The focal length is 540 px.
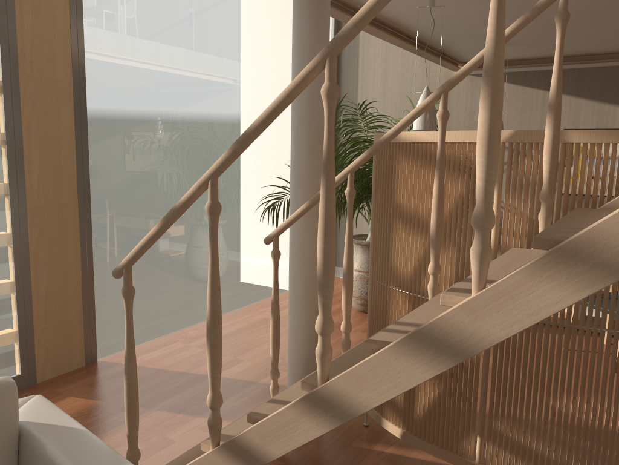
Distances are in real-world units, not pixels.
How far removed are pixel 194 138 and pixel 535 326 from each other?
10.6 ft

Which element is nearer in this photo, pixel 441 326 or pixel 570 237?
pixel 570 237

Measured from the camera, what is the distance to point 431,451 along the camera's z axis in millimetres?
2590

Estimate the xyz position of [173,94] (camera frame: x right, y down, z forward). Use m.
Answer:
(-1.09, -1.10, 4.30)

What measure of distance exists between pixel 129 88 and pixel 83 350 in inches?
75.5

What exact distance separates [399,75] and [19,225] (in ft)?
14.0

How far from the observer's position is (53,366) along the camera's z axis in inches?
142

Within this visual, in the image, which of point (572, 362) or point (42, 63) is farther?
point (42, 63)

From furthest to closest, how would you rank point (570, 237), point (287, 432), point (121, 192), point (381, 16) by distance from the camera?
point (121, 192)
point (381, 16)
point (287, 432)
point (570, 237)

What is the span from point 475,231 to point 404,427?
178cm

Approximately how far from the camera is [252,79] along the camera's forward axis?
5.11 metres

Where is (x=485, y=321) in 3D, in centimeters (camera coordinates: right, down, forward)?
(41, 21, 125)

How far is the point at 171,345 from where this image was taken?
4.26 metres

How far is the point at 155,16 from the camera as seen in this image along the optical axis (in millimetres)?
4073

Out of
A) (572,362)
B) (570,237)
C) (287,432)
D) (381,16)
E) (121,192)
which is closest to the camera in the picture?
(570,237)

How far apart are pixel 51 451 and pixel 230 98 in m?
3.69

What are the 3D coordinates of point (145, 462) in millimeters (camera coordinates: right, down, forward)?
(-812, 1139, 2661)

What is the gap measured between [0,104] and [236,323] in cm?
256

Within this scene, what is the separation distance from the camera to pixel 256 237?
5.40 metres

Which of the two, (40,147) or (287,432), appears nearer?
(287,432)

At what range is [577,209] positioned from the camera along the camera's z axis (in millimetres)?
1903

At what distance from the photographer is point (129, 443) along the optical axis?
2.04m

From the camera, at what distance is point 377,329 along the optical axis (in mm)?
2878
